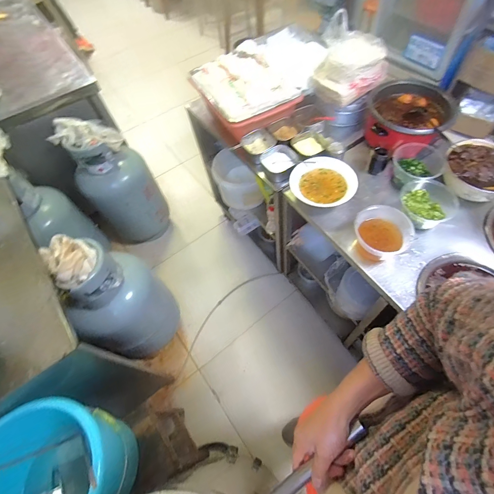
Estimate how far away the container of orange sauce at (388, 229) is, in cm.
76.9
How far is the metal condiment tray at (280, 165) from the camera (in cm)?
94.5
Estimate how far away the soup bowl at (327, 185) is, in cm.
87.3
